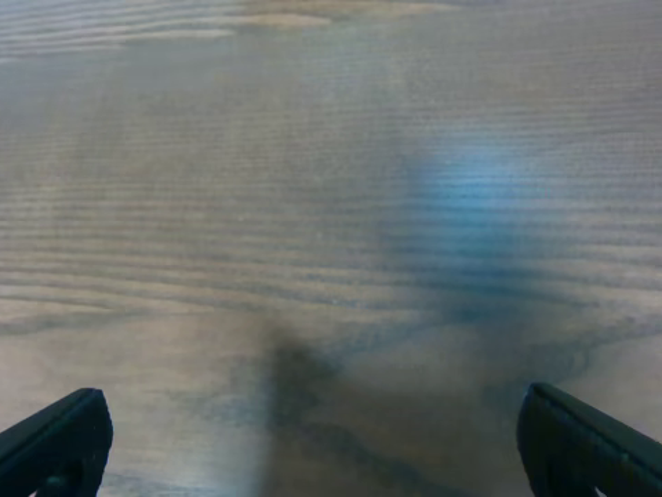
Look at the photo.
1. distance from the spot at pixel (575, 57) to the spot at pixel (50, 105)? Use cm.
About 30.2 centimetres
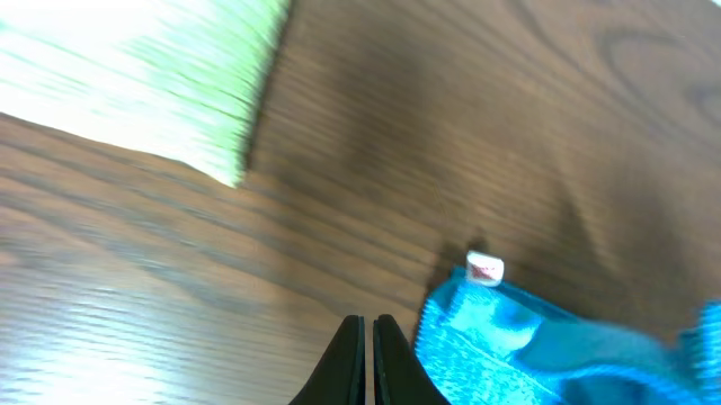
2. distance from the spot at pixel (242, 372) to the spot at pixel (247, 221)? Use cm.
About 7.4 centimetres
